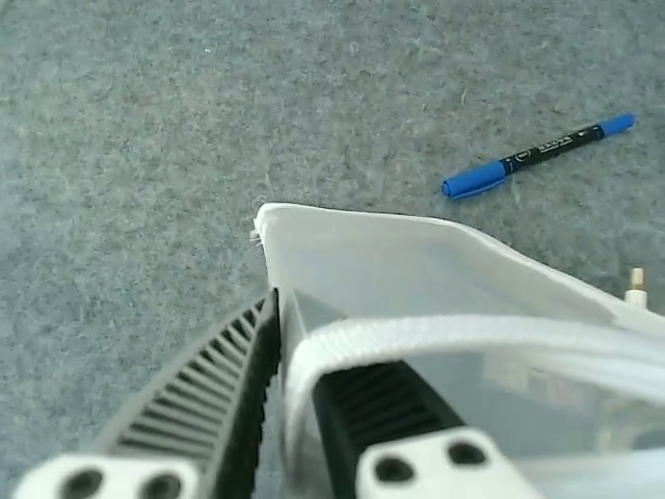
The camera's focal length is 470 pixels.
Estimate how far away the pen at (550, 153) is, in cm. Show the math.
Physical size ≈ 13.1 cm
Edge pixels: (442, 193), (633, 124)
Size in pixels = √((633 − 442)² + (193 − 124)²) = 203 px
Depth = focal length × physical size ÷ size in pixels = 470 × 13.1 ÷ 203 = 30.3 cm
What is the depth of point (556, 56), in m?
0.313
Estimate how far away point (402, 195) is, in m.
0.286
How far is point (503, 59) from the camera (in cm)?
31.2
